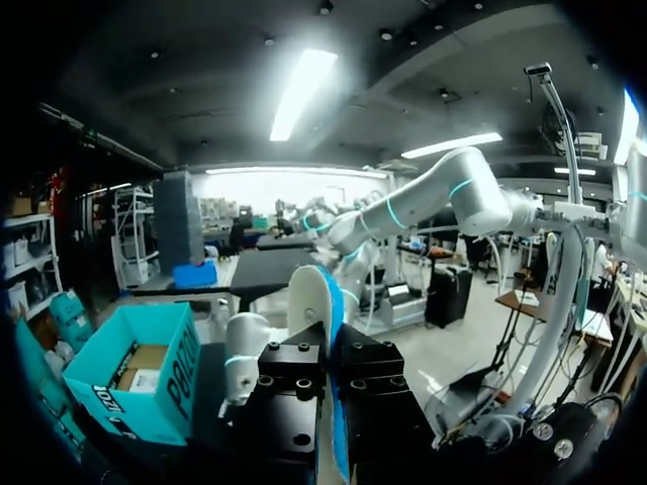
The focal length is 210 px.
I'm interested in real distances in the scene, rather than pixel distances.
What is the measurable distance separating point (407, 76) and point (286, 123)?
152.2 cm

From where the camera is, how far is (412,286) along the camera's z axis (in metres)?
2.030

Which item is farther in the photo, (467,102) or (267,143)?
(267,143)

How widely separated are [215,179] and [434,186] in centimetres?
510.4

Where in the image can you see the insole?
[311, 293]

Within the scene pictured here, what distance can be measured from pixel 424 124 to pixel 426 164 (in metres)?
1.649

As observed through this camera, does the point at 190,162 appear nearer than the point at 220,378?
No

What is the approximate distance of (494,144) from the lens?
2.925 meters

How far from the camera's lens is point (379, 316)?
200.1cm

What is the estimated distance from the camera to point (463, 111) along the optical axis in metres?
2.369

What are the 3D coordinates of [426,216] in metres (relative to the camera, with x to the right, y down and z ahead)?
(0.222, -0.073, 0.454)

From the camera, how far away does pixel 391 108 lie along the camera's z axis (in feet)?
8.925

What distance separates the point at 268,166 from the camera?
442.0 centimetres

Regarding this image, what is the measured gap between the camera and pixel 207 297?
3.893ft

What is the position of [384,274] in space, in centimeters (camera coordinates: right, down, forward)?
(57.9, 27.2, 218.6)

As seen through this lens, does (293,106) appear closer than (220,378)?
No

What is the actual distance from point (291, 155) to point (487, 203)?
4729mm

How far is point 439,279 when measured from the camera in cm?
189.8
